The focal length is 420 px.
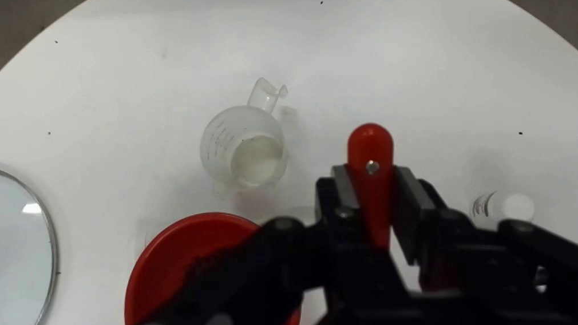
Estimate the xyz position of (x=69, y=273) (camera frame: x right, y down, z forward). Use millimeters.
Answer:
(-250, 126, 484)

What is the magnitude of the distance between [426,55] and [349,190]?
14.92 inches

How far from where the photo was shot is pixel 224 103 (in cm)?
49.9

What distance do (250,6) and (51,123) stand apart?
11.17 inches

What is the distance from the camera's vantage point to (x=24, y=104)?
523mm

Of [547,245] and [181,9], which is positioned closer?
[547,245]

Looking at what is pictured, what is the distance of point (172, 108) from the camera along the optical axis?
506mm

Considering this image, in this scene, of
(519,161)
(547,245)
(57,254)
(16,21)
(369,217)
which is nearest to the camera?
(547,245)

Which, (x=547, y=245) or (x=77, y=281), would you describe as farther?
(x=77, y=281)

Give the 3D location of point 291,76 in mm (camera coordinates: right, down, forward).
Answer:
(2, -102, 494)

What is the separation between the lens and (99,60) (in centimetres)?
52.2

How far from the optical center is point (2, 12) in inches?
56.94

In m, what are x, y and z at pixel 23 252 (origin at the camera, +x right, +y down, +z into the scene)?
(-0.304, 0.103, 0.487)

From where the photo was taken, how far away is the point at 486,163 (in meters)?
0.450

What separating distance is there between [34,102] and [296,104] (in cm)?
32.8

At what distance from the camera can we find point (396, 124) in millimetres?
469

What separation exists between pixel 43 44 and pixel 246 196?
33.1 cm

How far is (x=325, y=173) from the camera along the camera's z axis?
0.471m

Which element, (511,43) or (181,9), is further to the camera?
(181,9)

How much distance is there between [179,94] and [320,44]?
0.179 meters

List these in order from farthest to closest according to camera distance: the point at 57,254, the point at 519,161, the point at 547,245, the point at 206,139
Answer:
the point at 57,254, the point at 519,161, the point at 206,139, the point at 547,245

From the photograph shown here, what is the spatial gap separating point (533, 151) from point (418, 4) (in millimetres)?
209

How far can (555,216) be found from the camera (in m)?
0.433
